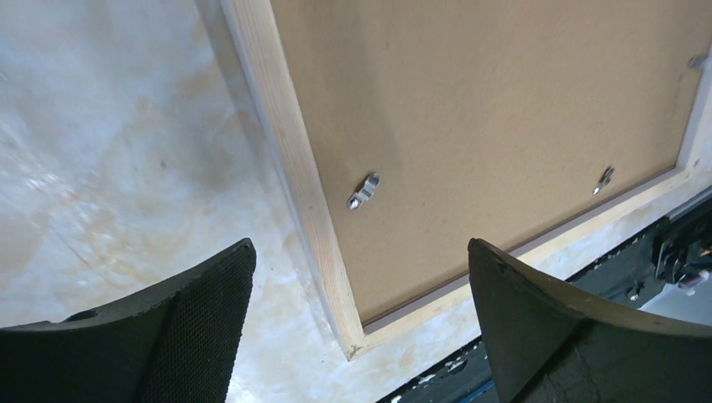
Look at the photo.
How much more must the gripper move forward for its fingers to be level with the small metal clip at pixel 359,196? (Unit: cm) 4.3
